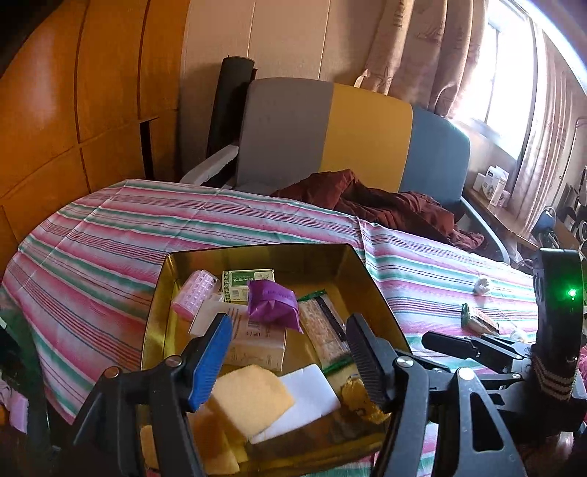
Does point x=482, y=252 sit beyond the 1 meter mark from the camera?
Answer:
no
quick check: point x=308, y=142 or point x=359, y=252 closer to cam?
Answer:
That would be point x=359, y=252.
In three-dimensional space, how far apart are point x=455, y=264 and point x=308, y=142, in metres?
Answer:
Straight line: 0.751 meters.
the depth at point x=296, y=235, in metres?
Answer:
0.429 meters from the camera.
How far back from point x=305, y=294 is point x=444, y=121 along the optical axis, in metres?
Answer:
0.423 meters, approximately.
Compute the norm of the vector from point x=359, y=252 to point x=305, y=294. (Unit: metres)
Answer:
0.154 meters or so.
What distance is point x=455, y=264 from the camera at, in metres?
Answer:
Point x=455, y=264 sits about 0.437 meters away.
